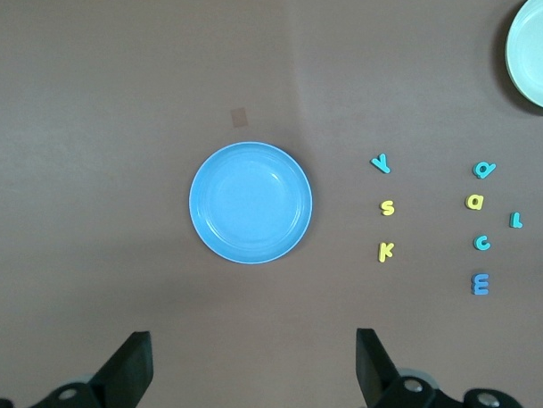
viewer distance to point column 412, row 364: 0.603 m
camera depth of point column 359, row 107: 0.563 m
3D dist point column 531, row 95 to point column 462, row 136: 0.120 m
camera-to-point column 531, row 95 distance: 0.543 m
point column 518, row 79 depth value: 0.543 m
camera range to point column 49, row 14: 0.553 m
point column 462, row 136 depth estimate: 0.565 m
